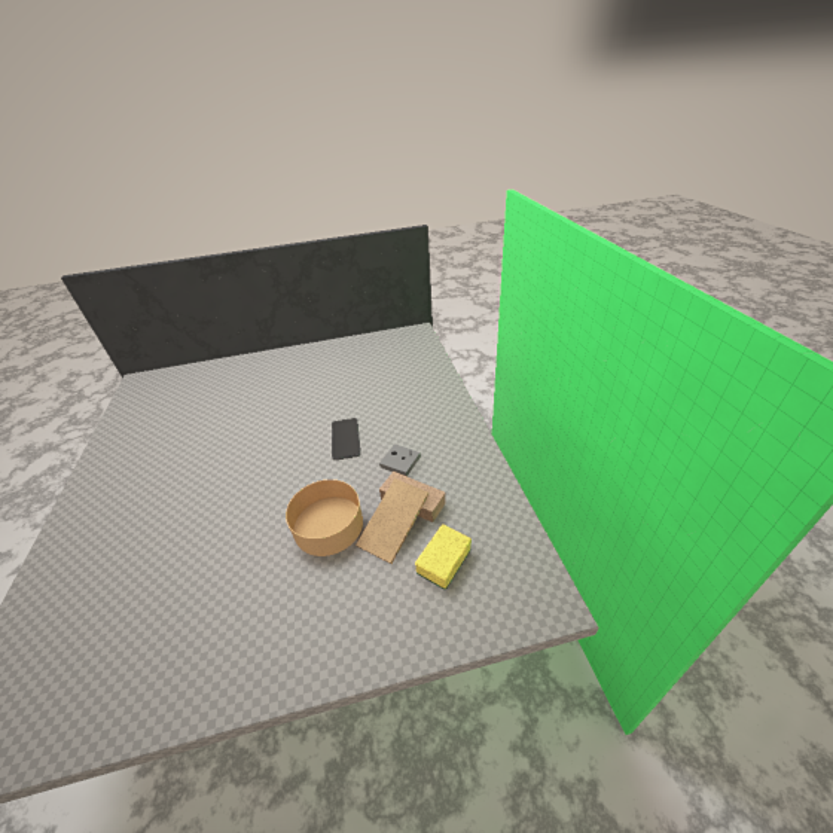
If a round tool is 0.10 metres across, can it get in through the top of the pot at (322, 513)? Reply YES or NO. YES
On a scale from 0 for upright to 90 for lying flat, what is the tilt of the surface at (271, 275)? 0°
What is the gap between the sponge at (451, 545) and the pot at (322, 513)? 0.14 metres
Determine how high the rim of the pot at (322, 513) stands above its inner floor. 0.06 metres
